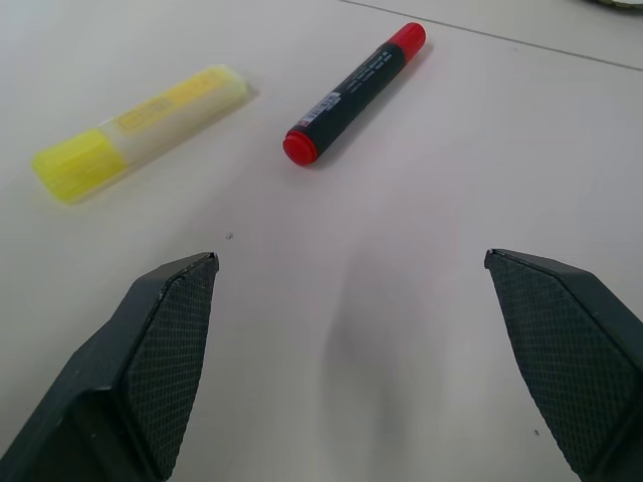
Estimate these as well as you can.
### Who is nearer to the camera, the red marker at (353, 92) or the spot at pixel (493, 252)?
The spot at pixel (493, 252) is closest.

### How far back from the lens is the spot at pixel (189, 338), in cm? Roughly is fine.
The depth is 8 cm.

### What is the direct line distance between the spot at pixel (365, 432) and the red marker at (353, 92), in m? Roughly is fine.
Roughly 0.16 m in a straight line.

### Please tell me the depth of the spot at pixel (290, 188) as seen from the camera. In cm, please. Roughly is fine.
Roughly 18 cm from the viewpoint.

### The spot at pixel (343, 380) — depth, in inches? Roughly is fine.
The camera is 5 in from the spot at pixel (343, 380).

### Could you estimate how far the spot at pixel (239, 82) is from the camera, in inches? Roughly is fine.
It's about 9 in away.

